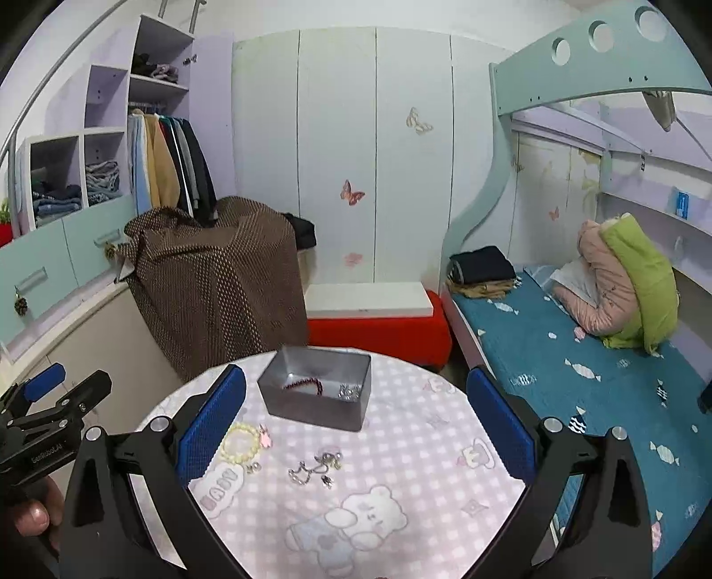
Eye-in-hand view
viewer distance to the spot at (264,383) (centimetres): 33.8
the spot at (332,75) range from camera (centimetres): 106.3
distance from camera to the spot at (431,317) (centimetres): 126.4
